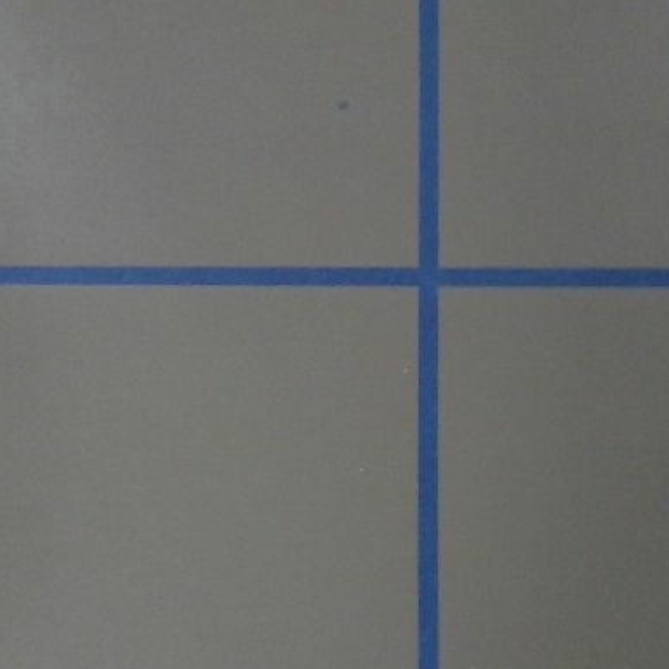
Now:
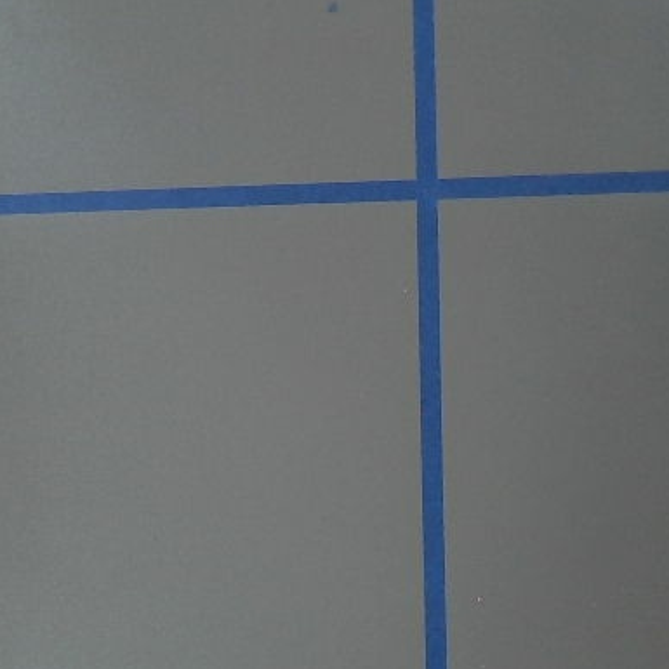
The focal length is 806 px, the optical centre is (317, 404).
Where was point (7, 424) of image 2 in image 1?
[20, 485]
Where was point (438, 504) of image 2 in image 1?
[430, 580]
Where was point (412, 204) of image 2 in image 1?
[414, 289]
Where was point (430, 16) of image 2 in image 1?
[436, 115]
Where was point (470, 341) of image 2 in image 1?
[465, 423]
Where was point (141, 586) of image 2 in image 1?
[140, 647]
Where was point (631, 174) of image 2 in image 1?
[624, 270]
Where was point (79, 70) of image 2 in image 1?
[104, 153]
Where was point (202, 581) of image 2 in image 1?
[199, 645]
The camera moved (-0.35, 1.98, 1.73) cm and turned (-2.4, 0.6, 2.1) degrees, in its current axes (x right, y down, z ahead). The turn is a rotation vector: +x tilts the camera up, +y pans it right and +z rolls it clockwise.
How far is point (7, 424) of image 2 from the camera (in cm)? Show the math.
Match in image 1: (20, 485)
Lens distortion: small
Without the rotation = (20, 485) rotated by (2.4, -0.6, -2.1) degrees = (14, 462)
Parallax in y = 462 - 424 = 38 px
Pixels from centre = 462 - 404 = 58 px
Depth = (focal length × move down - pixels from centre × move ahead) / parallax = (806 × 1.98 - 58 × 1.73) / 38 = (1595.88 - 100.34) / 38 = 1495.54 / 38 = 39.4 cm
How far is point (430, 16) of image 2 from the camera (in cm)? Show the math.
Match in image 1: (436, 115)
Lens distortion: small
Without the rotation = (436, 115) rotated by (2.4, -0.6, -2.1) degrees = (418, 73)
Parallax in y = 73 - 16 = 57 px
Pixels from centre = 73 - 404 = -331 px
Depth = (focal length × move down - pixels from centre × move ahead) / parallax = (806 × 1.98 - (-331) × 1.73) / 57 = (1595.88 - (-572.63)) / 57 = 2168.51 / 57 = 38.0 cm
